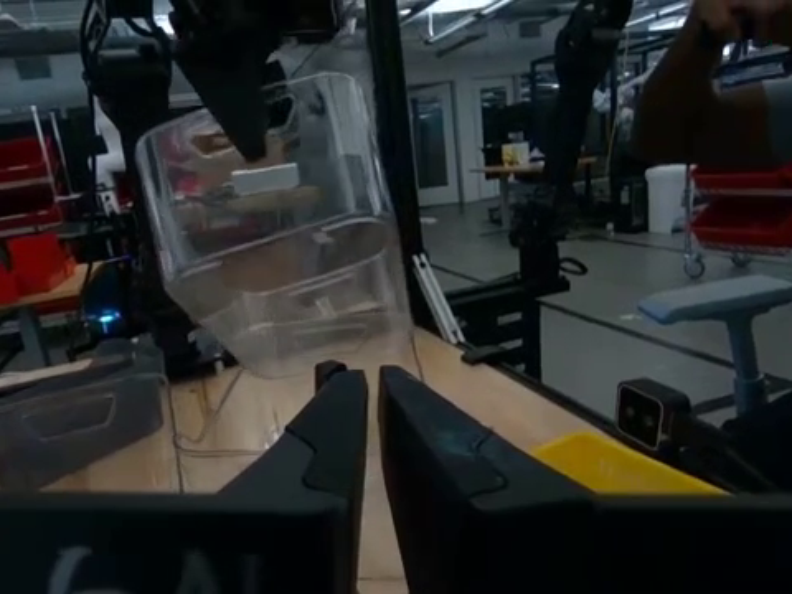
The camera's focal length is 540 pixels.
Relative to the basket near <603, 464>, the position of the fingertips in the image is higher.
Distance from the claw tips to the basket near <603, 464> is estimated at 0.311 m.
